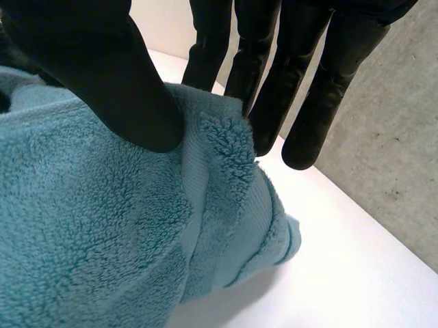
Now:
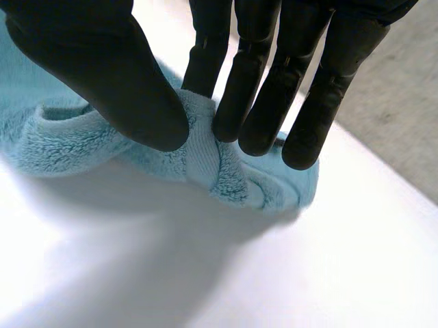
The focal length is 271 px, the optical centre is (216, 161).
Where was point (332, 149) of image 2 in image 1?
[342, 224]
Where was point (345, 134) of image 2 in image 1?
[356, 208]
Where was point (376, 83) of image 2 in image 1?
[383, 160]
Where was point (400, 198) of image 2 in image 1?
[414, 279]
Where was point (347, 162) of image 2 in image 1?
[357, 237]
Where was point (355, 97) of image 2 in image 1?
[364, 172]
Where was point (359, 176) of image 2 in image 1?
[369, 253]
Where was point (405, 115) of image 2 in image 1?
[414, 193]
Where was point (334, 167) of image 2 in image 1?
[343, 242]
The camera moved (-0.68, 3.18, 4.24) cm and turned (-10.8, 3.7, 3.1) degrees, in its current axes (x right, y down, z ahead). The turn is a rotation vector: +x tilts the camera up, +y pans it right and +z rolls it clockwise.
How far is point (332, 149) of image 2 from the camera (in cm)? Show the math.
Match in image 1: (342, 224)
Lens distortion: small
Corrected for the turn = (342, 224) rotated by (10.8, -3.7, -3.1) degrees = (320, 165)
Disparity in y = 165 − 149 = 16 px
Pixels from centre = 165 − 161 = 4 px
Depth = (focal length × move down − pixels from centre × move ahead) / disparity = (271 × 3.18 − 4 × 4.24) / 16 = (861.78 − 16.96) / 16 = 844.82 / 16 = 52.8 cm
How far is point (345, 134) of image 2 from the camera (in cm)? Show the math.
Match in image 1: (356, 208)
Lens distortion: small
Corrected for the turn = (356, 208) rotated by (10.8, -3.7, -3.1) degrees = (334, 149)
Disparity in y = 149 − 134 = 15 px
Pixels from centre = 149 − 161 = -12 px
Depth = (focal length × move down − pixels from centre × move ahead) / disparity = (271 × 3.18 − (-12) × 4.24) / 15 = (861.78 − (-50.88)) / 15 = 912.66 / 15 = 60.8 cm
